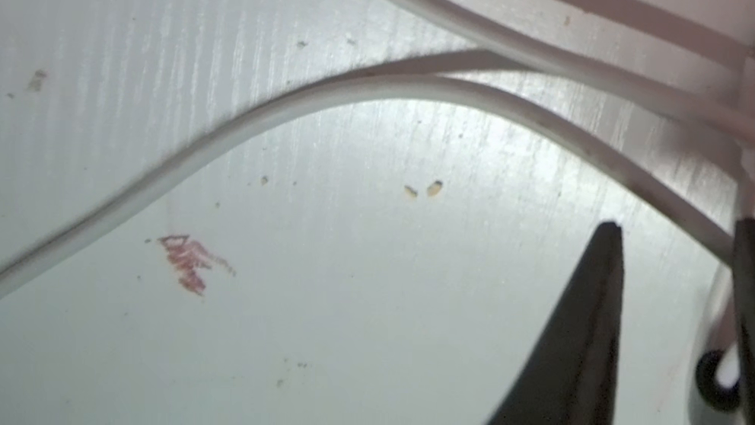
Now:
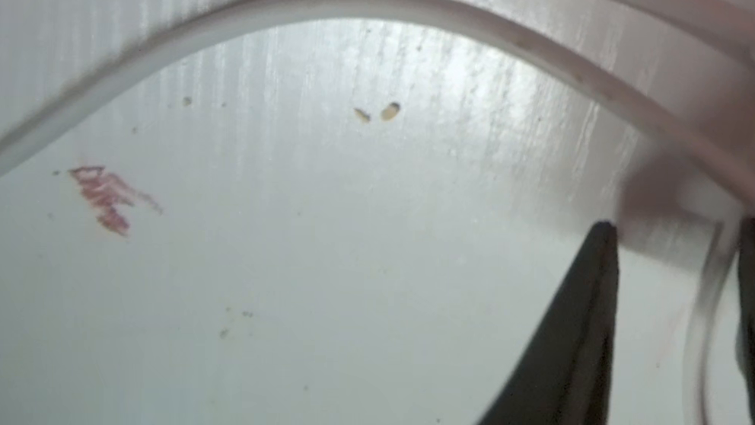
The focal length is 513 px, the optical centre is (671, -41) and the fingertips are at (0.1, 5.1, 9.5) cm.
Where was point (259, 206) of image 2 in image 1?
[318, 269]
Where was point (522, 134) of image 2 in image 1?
[544, 207]
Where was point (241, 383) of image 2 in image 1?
out of view
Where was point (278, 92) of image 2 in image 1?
[341, 172]
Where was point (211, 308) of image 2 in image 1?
[270, 360]
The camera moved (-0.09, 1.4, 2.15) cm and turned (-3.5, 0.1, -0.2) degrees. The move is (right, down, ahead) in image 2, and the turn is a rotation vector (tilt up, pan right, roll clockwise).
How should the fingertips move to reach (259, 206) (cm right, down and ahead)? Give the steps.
Same point in image 1: (318, 269)
Lens distortion: small
With the camera's turn undone = (318, 269) rotated by (3.5, -0.1, 0.2) degrees = (328, 227)
Parallax in x = 328 − 259 = 69 px
Pixels from centre = 328 − 671 = -343 px
Depth = (focal length × move right − pixels from centre × move ahead) / parallax = (513 × (-0.09) − (-343) × 2.15) / 69 = (-46.17 − (-737.45)) / 69 = 691.28 / 69 = 10.0 cm
Right of the camera ≈ -8.1 cm
Down from the camera ≈ 4.5 cm
From the fingertips = (right, down, depth) − fingertips = (-8.1, 4.5, 10.0) − (0.1, 5.1, 9.5) = (-8.2, -0.6, 0.5) cm
If I closed now, would that point be between the fingertips? no
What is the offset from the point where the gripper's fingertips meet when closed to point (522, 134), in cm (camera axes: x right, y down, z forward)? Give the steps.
Same point in image 1: (544, 207)
Lens distortion: small, but non-square pixels can throw off triangulation
Estimated depth ≈ 9.7 cm
Right of the camera ≈ -2.8 cm
Down from the camera ≈ 3.1 cm
From the fingertips = (right, down, depth) − fingertips = (-2.8, 3.1, 9.7) − (0.1, 5.1, 9.5) = (-2.9, -2.0, 0.2) cm
If I closed now, would that point be between the fingertips? maybe
